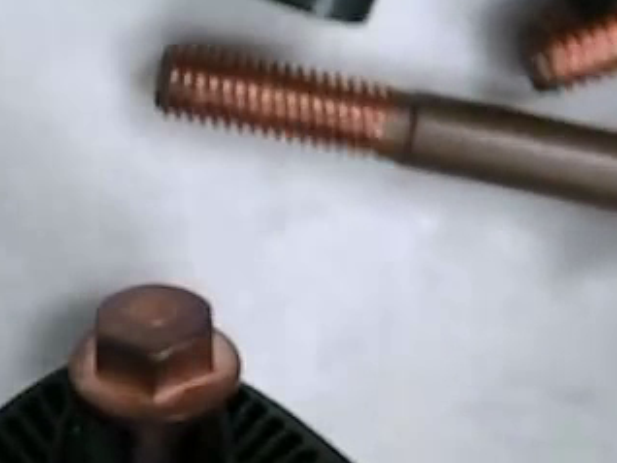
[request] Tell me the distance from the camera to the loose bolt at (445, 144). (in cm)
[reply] 10.9 cm
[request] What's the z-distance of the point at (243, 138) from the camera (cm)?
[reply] 11.6 cm
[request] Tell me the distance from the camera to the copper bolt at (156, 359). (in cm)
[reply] 10.7 cm
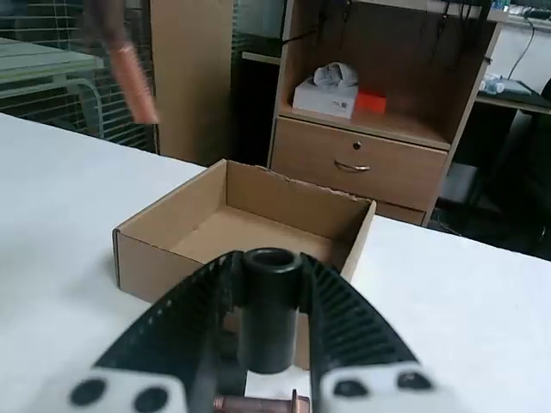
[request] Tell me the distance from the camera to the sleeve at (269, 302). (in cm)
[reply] 12.1 cm
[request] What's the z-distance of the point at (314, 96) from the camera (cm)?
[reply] 116.6 cm
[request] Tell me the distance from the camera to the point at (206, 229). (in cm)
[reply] 36.1 cm
